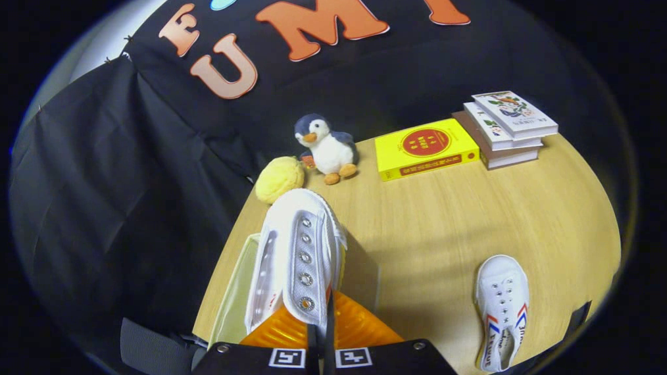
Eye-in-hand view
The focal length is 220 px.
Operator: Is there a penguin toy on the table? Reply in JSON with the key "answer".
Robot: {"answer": "yes"}
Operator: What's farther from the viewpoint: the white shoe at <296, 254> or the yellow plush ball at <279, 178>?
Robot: the yellow plush ball
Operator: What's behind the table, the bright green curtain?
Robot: The backdrop behind the table is black, not bright green.
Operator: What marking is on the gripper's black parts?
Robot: They have square black-and-white tags on them.
